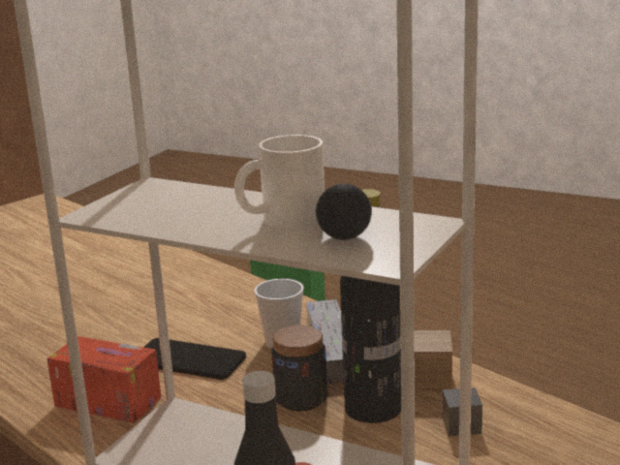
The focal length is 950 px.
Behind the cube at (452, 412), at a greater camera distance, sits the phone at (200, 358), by 0.21 meters.
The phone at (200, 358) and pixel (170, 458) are 0.25 meters apart.
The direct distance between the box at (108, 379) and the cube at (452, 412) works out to 0.45 meters.
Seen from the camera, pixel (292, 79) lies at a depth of 4.96 meters.
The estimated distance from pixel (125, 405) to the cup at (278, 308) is 0.27 meters.
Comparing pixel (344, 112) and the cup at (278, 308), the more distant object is pixel (344, 112).
